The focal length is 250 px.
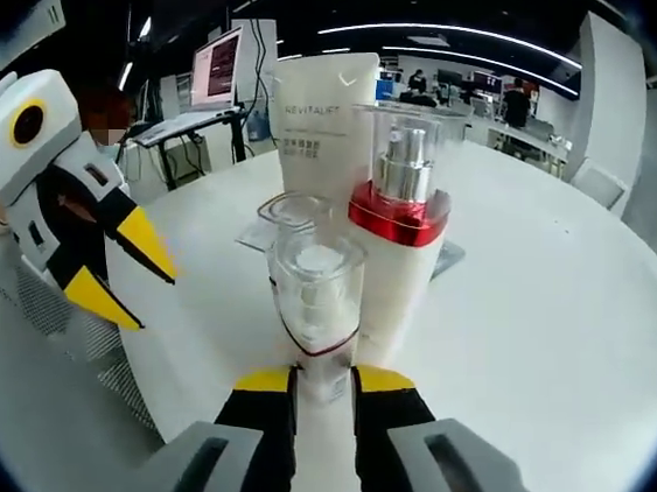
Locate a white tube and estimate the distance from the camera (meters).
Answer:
(324,124), 0.101 meters

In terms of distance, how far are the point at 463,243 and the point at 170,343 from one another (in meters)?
0.345

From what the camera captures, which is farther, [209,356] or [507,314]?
[507,314]

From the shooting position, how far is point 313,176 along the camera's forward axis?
0.384 feet

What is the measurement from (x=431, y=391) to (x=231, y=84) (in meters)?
0.701

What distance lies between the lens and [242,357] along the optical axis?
0.171 metres

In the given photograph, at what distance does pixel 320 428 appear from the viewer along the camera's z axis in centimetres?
12.8

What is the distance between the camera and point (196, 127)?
19.15 inches

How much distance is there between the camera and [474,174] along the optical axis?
19.67 inches

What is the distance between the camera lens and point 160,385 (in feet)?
0.463

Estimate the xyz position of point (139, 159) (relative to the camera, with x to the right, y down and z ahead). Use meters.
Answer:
(-1.228, -0.590, 1.191)

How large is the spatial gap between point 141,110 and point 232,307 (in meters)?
1.376

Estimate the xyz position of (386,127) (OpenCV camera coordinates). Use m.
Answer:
(0.021, -0.044, 0.082)

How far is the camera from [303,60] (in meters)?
0.092

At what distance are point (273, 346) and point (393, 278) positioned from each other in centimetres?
12.6

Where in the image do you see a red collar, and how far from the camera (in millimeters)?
(399, 229), 87 millimeters

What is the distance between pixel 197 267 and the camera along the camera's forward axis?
255 mm

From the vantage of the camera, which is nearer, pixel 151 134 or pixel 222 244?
pixel 222 244
